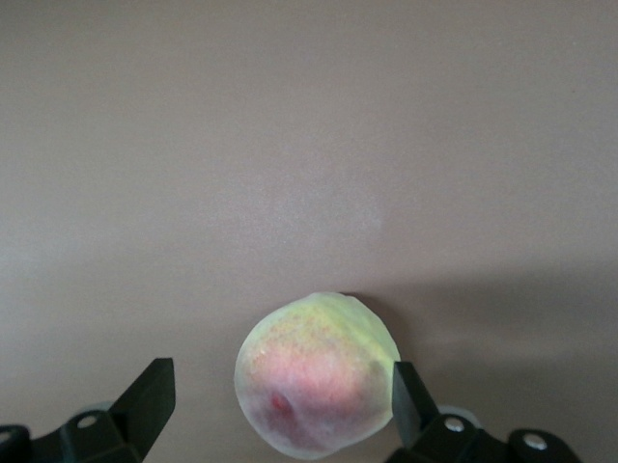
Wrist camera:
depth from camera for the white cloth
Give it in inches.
I can't answer that: there isn't a white cloth in the photo.

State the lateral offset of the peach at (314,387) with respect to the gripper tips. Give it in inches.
0.5 inches right

